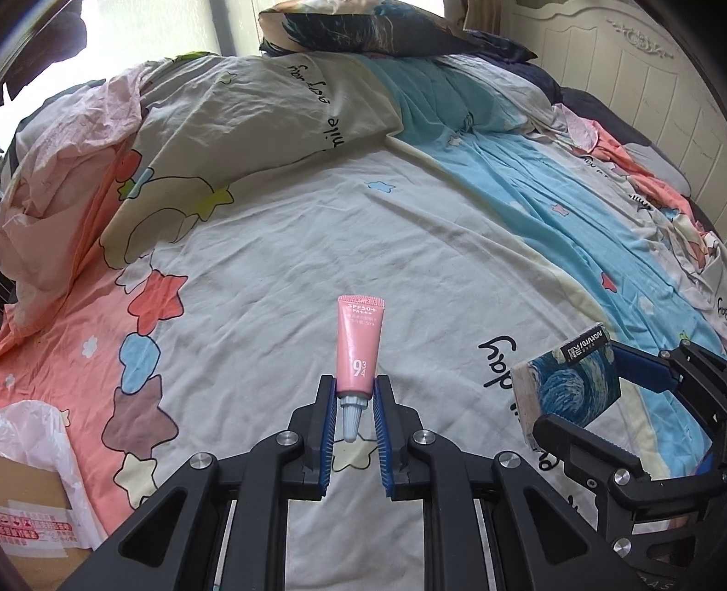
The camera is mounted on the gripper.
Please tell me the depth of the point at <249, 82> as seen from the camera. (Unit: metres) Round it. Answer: 0.27
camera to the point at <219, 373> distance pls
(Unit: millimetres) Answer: 192
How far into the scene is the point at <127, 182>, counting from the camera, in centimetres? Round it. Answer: 26
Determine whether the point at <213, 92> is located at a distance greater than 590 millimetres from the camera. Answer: no
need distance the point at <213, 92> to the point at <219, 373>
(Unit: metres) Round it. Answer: 0.34
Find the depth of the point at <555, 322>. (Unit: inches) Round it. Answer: 8
